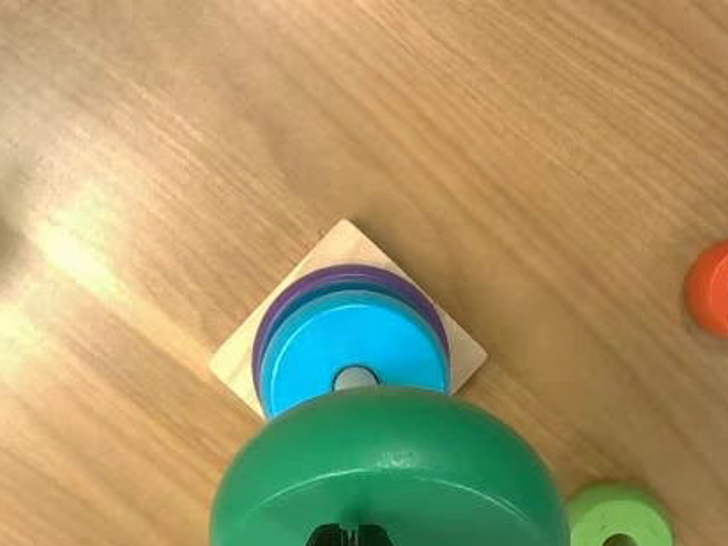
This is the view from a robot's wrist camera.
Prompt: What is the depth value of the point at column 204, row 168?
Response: 295 mm

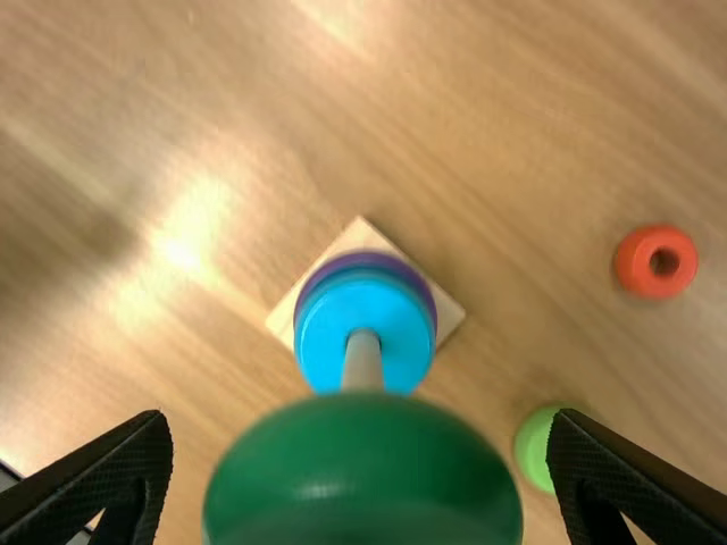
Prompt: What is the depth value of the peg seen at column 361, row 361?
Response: 159 mm

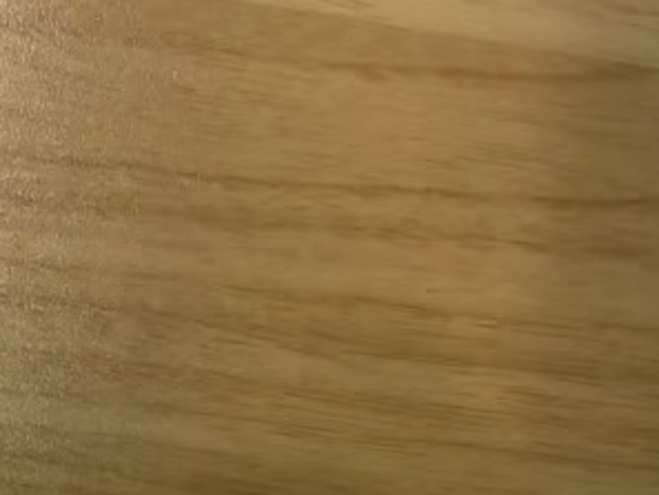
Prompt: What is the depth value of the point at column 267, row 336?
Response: 107 mm

